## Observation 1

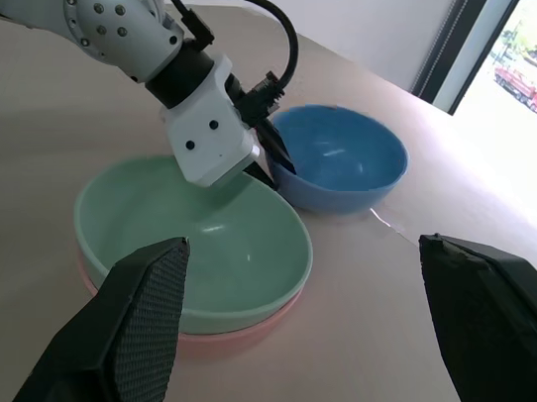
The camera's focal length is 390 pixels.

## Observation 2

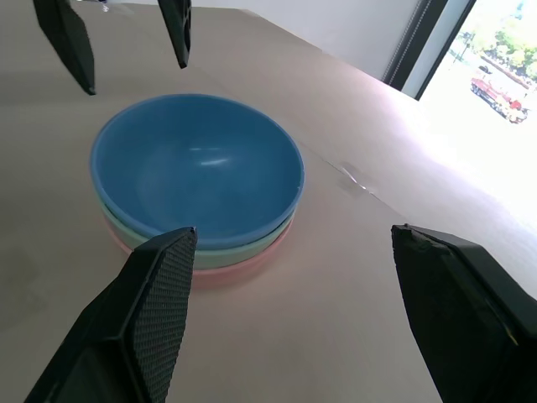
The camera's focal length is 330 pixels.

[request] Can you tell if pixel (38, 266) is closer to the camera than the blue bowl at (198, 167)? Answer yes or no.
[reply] yes
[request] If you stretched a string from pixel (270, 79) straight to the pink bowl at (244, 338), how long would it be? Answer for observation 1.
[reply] 17.1 cm
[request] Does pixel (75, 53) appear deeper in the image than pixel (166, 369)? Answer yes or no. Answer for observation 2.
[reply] yes
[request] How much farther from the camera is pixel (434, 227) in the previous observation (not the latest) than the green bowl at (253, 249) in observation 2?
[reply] 18.6 cm
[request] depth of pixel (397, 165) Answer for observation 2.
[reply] 44.7 cm
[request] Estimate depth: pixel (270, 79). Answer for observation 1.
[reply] 27.0 cm
